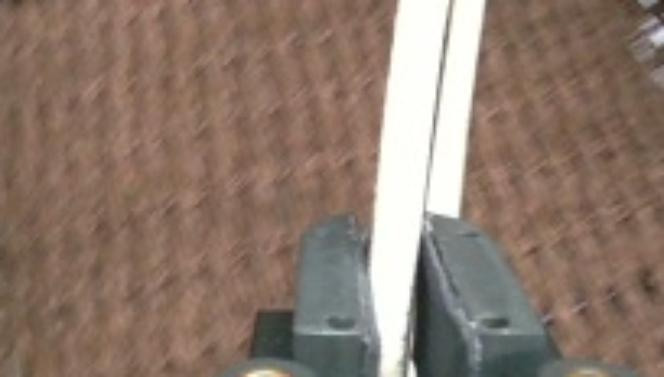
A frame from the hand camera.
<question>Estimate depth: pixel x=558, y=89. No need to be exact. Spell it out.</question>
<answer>Twenty-seven centimetres.</answer>
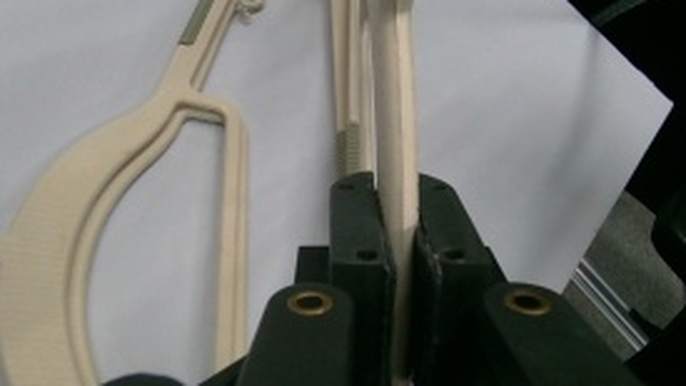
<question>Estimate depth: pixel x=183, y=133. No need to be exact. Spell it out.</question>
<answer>Twenty-one centimetres.</answer>
